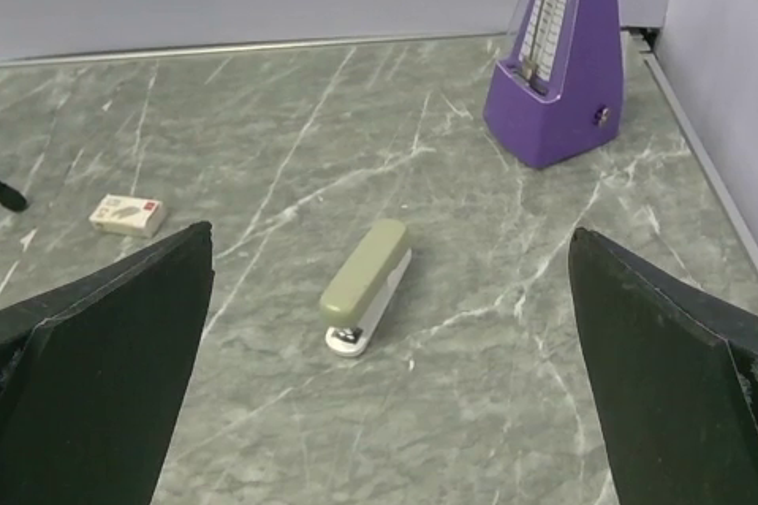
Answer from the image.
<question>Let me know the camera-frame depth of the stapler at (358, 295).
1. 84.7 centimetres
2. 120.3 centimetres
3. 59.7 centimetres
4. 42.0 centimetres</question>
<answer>4.</answer>
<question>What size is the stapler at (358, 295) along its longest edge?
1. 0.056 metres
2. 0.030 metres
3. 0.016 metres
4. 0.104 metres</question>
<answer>4.</answer>
